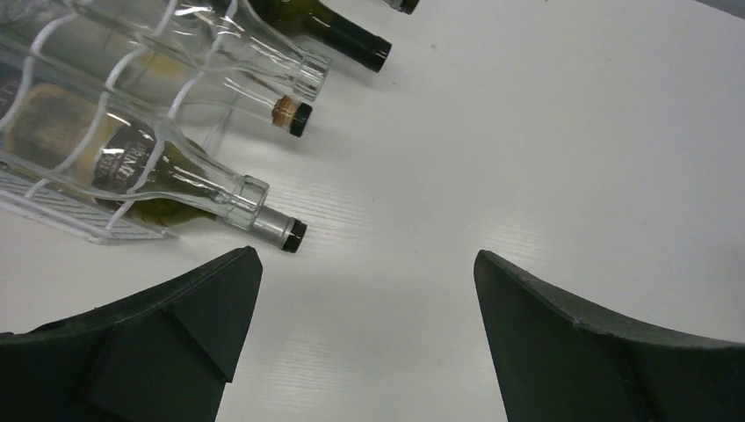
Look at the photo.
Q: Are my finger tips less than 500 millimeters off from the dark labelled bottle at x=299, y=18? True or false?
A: true
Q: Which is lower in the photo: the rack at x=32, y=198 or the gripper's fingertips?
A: the gripper's fingertips
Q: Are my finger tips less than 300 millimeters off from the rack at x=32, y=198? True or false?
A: true
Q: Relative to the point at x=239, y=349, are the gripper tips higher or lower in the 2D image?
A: higher
